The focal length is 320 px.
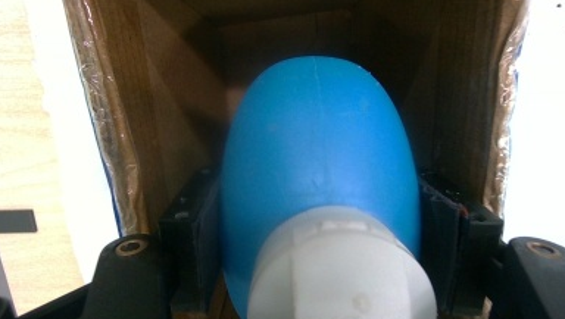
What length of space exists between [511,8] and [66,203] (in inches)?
12.46

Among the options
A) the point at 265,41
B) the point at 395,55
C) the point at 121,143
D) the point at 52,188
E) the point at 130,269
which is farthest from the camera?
the point at 52,188

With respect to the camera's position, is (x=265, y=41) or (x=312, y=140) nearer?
(x=312, y=140)

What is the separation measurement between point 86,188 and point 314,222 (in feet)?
0.86

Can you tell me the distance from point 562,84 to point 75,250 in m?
0.41

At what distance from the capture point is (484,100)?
7.8 cm

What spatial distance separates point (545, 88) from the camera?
0.765 feet

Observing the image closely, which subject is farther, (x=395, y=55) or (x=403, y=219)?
(x=395, y=55)

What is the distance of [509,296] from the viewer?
6.3 cm

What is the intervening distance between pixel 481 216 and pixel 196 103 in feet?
0.40

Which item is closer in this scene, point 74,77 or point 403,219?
point 403,219

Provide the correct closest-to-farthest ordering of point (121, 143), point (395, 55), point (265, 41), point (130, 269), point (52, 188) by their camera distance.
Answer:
point (130, 269)
point (121, 143)
point (395, 55)
point (265, 41)
point (52, 188)

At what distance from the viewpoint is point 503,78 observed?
0.07 meters

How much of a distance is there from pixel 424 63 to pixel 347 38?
130 millimetres

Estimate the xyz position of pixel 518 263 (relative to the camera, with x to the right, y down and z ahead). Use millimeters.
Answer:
(46, 20, 61)

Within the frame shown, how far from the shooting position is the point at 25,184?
0.27 m

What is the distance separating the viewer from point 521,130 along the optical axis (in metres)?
0.24

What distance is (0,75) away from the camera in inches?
9.88

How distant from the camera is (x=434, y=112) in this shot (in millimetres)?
92

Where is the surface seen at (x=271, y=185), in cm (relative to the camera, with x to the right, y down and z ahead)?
(-0.3, 0.6, 7.4)

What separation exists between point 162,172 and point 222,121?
126mm

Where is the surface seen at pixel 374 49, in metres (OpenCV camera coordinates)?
(0.048, -0.058, 0.169)

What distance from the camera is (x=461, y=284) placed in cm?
7.1
